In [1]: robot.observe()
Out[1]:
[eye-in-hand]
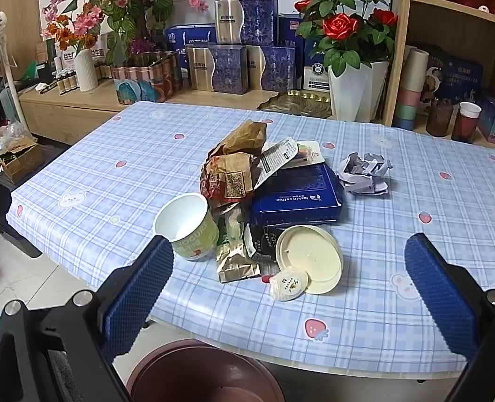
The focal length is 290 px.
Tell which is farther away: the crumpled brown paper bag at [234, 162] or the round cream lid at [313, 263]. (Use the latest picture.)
the crumpled brown paper bag
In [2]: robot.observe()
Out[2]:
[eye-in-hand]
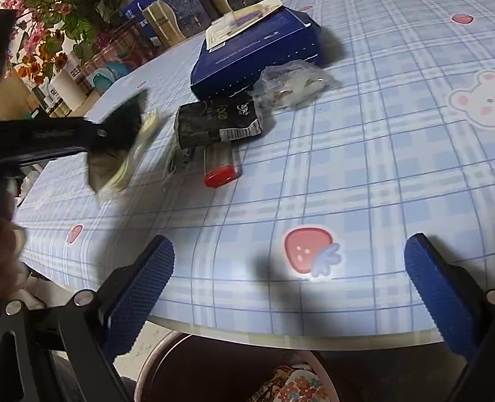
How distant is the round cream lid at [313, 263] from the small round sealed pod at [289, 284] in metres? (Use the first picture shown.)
0.041 meters
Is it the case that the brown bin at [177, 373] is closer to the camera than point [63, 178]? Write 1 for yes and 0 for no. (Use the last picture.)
1
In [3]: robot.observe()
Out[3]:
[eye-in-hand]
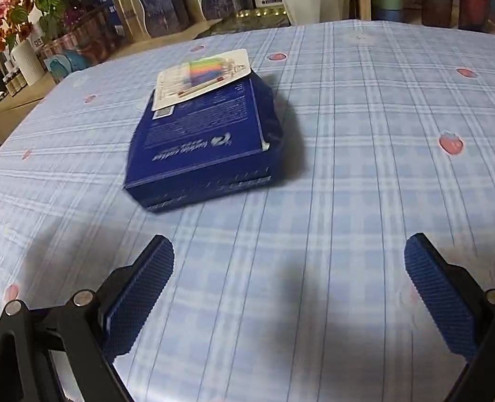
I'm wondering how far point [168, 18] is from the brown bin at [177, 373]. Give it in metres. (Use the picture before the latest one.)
0.911 meters
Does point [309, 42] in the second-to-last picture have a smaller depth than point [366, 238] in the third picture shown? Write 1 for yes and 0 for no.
0
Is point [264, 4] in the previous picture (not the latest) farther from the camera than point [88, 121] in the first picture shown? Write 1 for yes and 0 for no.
0
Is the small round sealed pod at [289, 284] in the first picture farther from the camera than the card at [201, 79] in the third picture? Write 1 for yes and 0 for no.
1
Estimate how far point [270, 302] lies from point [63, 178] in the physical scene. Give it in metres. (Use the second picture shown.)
0.441 meters
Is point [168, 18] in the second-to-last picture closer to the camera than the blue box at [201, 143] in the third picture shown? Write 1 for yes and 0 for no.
0
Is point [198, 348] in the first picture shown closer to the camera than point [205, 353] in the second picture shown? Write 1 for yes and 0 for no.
0
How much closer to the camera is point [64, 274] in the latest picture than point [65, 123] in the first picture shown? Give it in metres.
0.955 meters
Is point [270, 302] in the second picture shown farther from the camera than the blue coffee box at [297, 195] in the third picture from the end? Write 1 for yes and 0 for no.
0
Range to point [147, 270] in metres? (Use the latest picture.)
0.095 meters
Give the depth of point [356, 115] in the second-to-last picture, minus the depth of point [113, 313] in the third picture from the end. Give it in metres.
0.101 meters
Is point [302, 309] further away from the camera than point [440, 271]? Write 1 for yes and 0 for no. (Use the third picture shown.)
1
